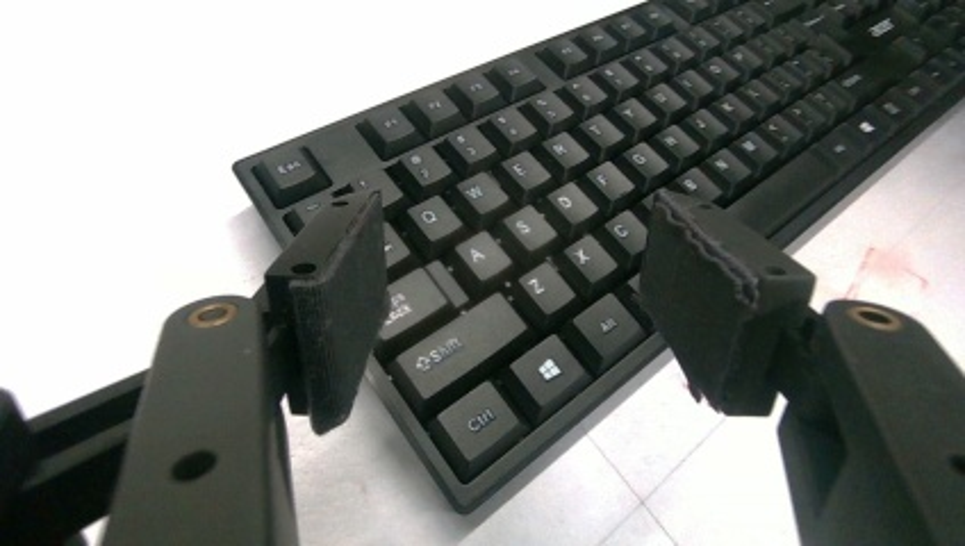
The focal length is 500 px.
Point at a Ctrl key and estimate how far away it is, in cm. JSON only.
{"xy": [476, 428], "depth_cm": 12.6}
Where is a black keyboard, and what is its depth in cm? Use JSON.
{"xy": [736, 103], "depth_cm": 20.3}
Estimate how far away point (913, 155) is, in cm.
23.6
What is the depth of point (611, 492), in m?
0.139
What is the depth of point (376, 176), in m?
0.159
